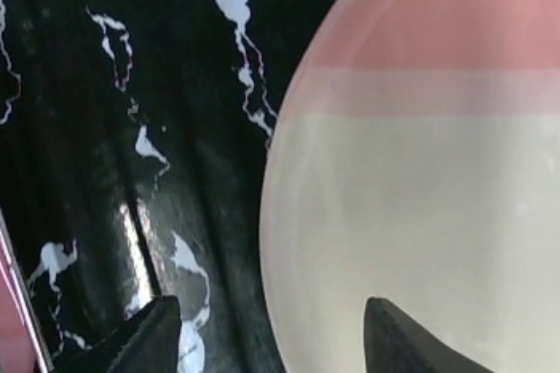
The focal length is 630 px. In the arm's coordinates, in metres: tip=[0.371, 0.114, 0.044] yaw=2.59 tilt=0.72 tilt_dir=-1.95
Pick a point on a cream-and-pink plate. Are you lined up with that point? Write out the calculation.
Cream-and-pink plate: at (527, 241)
Spot straight below the gripper: (285, 286)
Error right in the image ≈ 0.066 m
Error up in the image ≈ 0.013 m
Image right, in the arm's axes = (cos(yaw), sin(yaw)) = (cos(2.59), sin(2.59)) = (-0.852, 0.524)
Image up, in the arm's axes = (-sin(yaw), cos(yaw)) = (-0.524, -0.852)
Move = error right * image right + error up * image up = 0.066 * (-0.852, 0.524) + 0.013 * (-0.524, -0.852) = (-0.063, 0.024) m
Target = tip + move = (0.371, 0.114) + (-0.063, 0.024) = (0.308, 0.138) m
Length of the move = sqrt((-0.063)^2 + 0.024^2) = 0.067 m
Lined up (within 0.02 m)? 0.067 >= 0.02, so no
